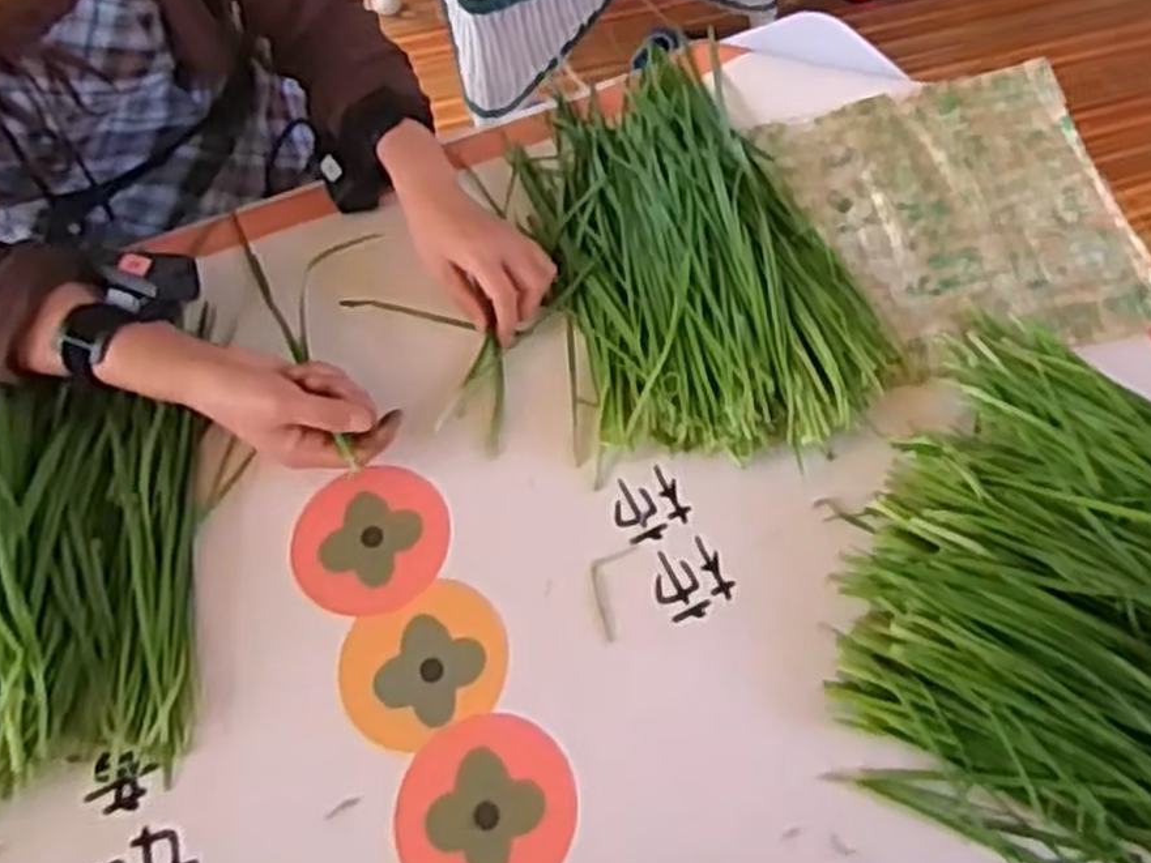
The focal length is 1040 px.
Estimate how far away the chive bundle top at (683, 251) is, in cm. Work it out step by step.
Edge pixels: (565, 101), (774, 451)
Physical span ≈ 31.1 cm
Apparent span = √((774 - 565)² + (451 - 101)²) = 408 px
Distance = focal length · physical span / apparent span = 1040 · 31.1 / 408 = 79.3 cm
